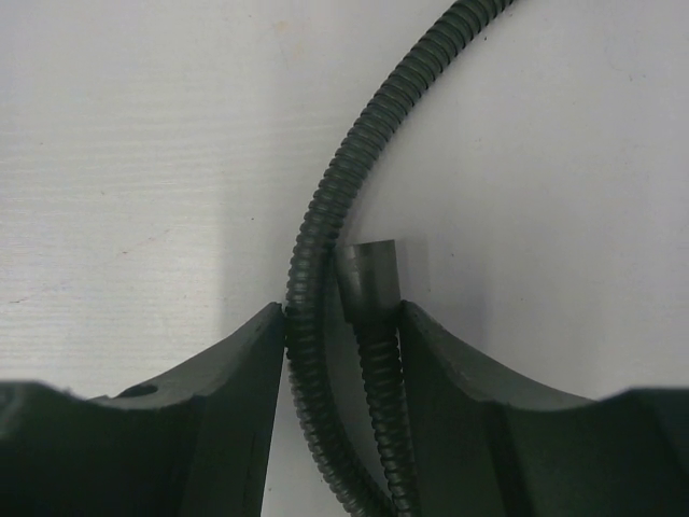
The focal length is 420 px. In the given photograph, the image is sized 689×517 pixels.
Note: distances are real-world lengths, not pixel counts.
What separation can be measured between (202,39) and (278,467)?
163 mm

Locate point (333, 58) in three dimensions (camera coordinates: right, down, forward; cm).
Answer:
(-0.5, -7.7, 15.7)

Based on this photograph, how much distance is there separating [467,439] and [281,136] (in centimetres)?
12.5

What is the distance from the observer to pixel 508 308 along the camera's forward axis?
15.6 centimetres

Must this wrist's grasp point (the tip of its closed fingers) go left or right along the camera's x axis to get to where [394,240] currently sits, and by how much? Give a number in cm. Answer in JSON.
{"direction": "right", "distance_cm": 1.8}

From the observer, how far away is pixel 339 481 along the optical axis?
14.4 cm

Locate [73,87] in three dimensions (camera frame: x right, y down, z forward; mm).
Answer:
(-102, -66, 156)

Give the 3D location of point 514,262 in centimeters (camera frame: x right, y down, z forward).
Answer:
(6.3, -0.1, 15.6)

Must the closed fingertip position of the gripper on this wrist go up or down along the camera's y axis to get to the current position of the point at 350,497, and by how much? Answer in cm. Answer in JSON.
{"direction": "down", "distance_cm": 6.3}

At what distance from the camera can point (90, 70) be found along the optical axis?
6.16 inches

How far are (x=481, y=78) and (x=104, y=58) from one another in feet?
0.466

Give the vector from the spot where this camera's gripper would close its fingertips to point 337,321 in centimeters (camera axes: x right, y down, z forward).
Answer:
(-0.2, 0.3, 0.4)

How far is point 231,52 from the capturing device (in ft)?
0.514

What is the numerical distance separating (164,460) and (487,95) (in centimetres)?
15.6

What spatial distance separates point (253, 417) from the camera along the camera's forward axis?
0.102 metres

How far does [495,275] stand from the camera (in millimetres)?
156

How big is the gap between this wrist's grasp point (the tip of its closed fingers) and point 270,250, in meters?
0.035

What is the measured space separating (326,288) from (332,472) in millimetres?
63

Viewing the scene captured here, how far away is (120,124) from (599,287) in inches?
7.47

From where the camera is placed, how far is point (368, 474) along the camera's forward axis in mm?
149

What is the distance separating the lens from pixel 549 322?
156 millimetres

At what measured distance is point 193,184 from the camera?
156 mm
